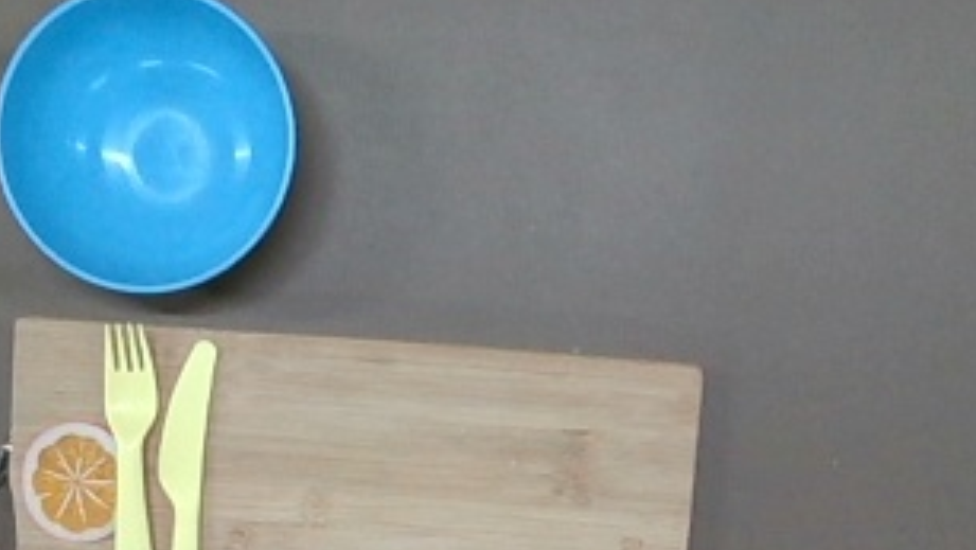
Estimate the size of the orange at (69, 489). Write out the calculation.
Actual size ≈ 5.5 cm
Edges: (69, 424), (69, 538)
Size in pixels = 538 - 424 = 114 px
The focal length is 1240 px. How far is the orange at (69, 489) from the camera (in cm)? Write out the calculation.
Depth = focal length · actual size / size in pixels = 1240 · 5.5 / 114 = 59.8 cm
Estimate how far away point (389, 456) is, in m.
0.585
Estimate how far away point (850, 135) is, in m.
0.575
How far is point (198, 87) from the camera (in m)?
0.572
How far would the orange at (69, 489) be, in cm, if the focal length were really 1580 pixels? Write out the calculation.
Depth = focal length · actual size / size in pixels = 1580 · 5.5 / 114 = 76.2 cm
